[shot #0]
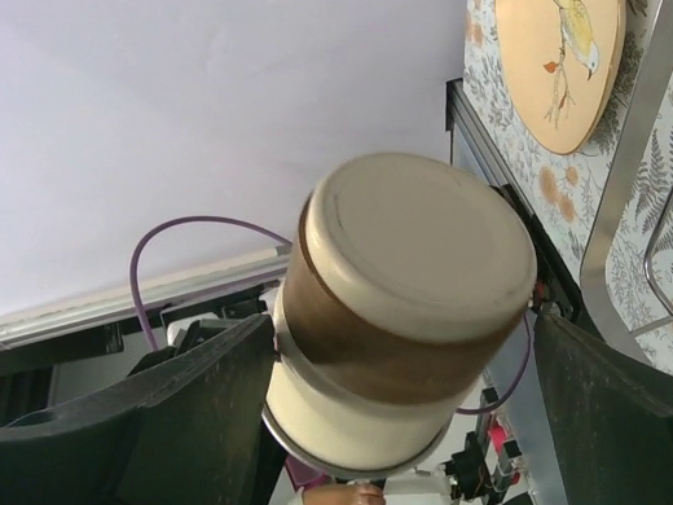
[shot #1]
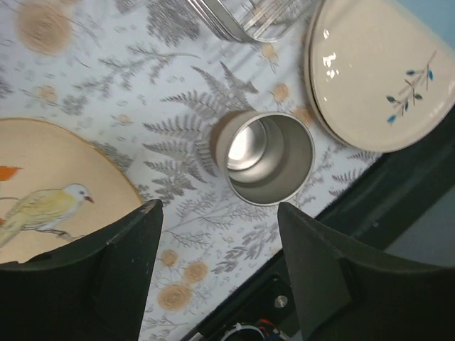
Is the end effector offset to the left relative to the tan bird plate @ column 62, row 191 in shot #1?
no
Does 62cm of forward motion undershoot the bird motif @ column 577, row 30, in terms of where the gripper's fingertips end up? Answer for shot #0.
no
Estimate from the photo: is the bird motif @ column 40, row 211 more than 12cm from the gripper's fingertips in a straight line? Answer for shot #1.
yes
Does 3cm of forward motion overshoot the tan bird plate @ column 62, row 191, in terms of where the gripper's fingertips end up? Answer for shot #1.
no
